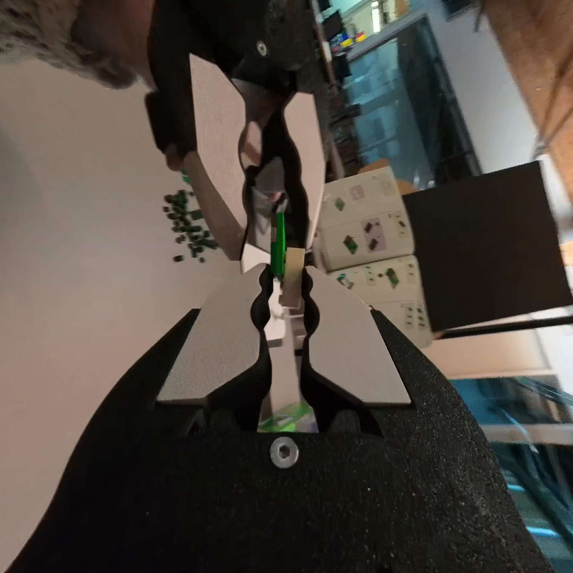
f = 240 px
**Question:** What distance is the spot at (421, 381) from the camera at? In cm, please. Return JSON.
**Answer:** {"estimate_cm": 6.8}

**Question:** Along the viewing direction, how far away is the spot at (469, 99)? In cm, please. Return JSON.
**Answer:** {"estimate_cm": 362.2}

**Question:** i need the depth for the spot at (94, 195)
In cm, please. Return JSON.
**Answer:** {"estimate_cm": 28.2}

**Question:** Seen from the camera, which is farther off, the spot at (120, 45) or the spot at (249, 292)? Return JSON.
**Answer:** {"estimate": "spot at (120, 45)"}

